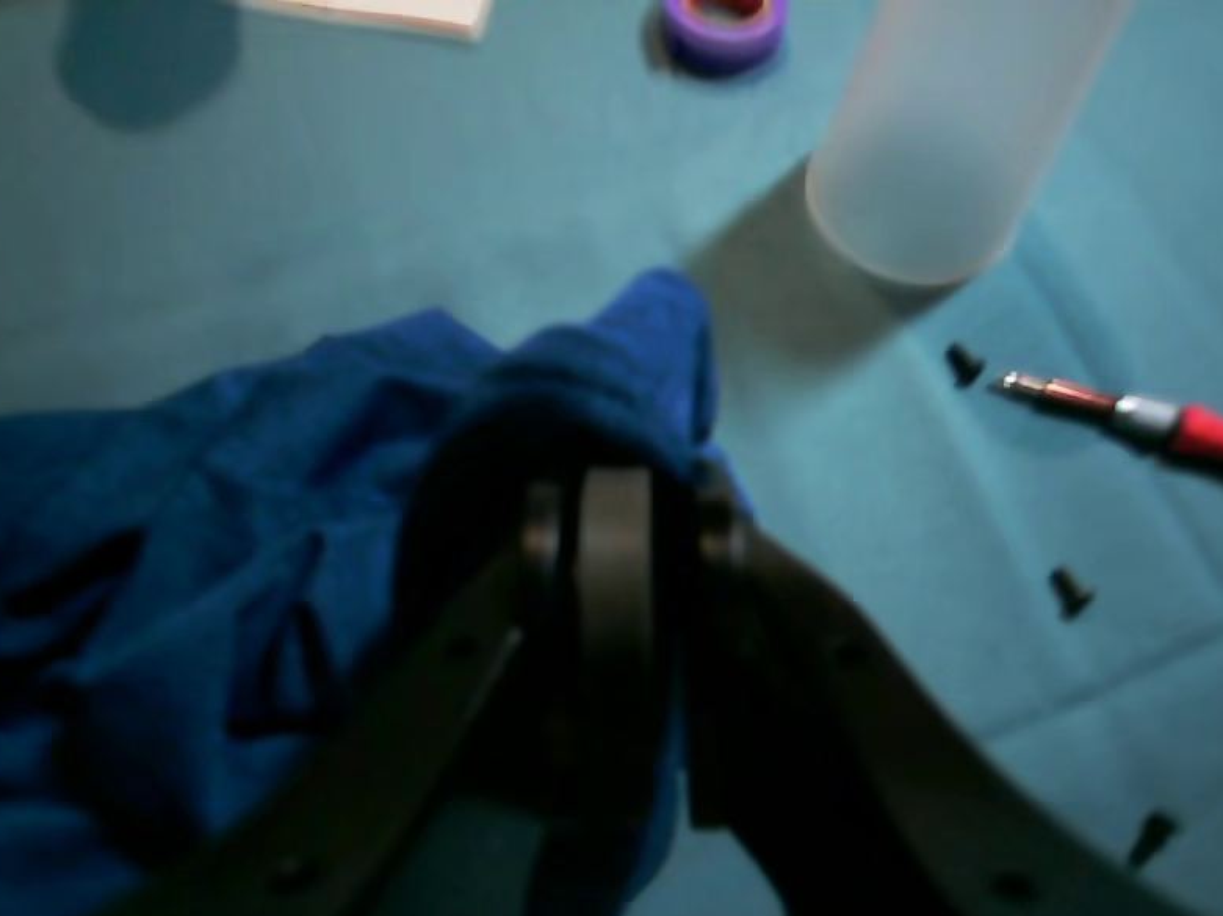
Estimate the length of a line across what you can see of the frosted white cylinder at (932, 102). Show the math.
True size ≈ 6.9 cm
Opposite edges: (855, 63), (1049, 162)
Apparent size = √((1049 − 855)² + (162 − 63)²) = 218 px
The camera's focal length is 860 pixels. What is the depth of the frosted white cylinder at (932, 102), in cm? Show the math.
Distance from the camera = focal length × true size / apparent size = 860 × 6.9 / 218 = 27.2 cm
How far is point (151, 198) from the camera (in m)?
0.308
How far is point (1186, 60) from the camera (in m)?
0.376
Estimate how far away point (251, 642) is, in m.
0.220
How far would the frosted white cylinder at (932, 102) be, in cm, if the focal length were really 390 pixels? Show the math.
Distance from the camera = focal length × true size / apparent size = 390 × 6.9 / 218 = 12.3 cm
